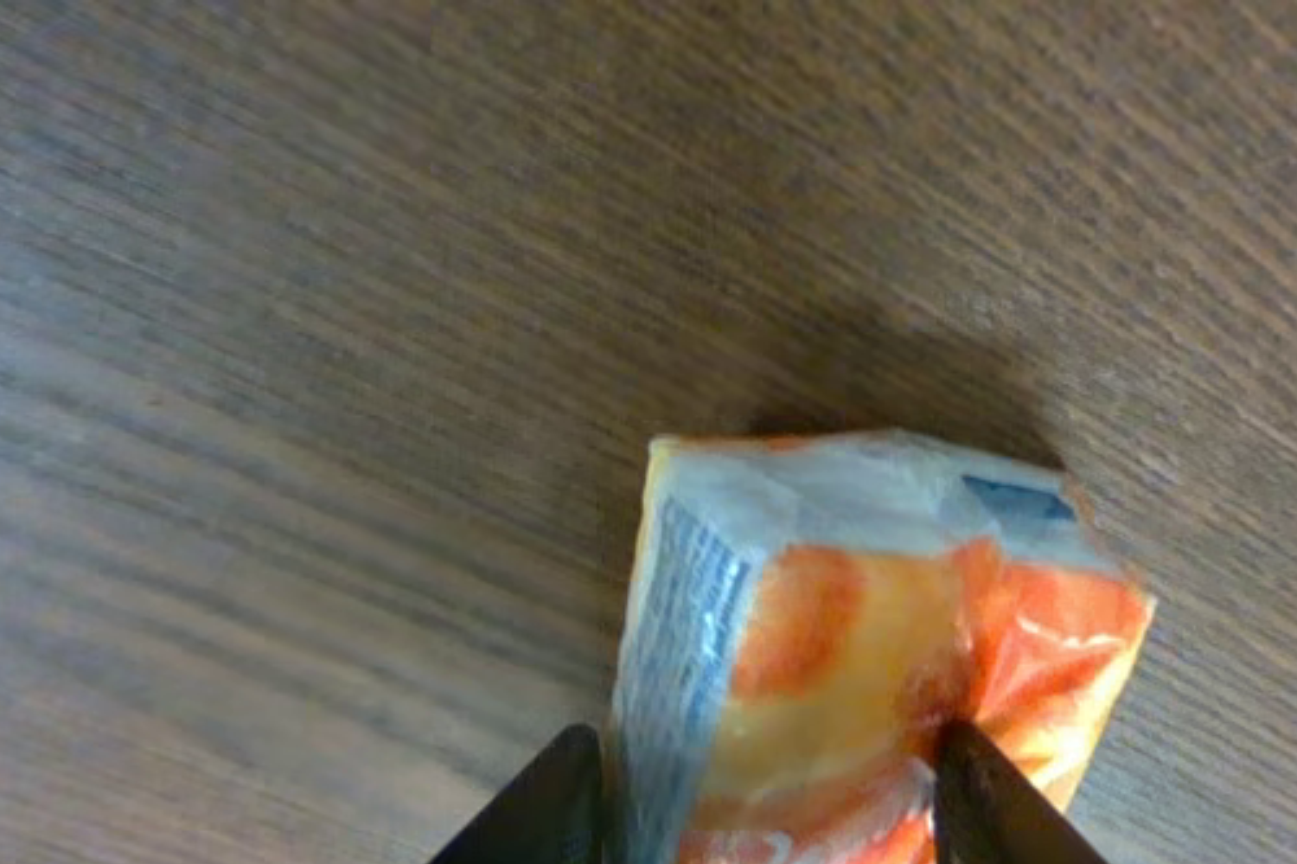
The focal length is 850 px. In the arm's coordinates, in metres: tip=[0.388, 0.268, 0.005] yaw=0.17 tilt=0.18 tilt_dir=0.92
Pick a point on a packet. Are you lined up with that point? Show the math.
Packet: at (880, 595)
Where the gripper would land: (753, 773)
Offset right in the image ≈ 0.009 m
Offset up in the image ≈ 0.029 m
Image right, in the arm's axes = (cos(yaw), sin(yaw)) = (cos(0.17), sin(0.17)) = (0.986, 0.169)
Image up, in the arm's axes = (-sin(yaw), cos(yaw)) = (-0.169, 0.986)
Move = offset right * image right + offset up * image up = 0.009 * (0.986, 0.169) + 0.029 * (-0.169, 0.986) = (0.004, 0.030) m
New position = tip + move = (0.388, 0.268) + (0.004, 0.030) = (0.392, 0.298) m
Length of the move = sqrt(0.004^2 + 0.030^2) = 0.030 m
Lined up (within 0.02 m)? 0.030 >= 0.02, so no
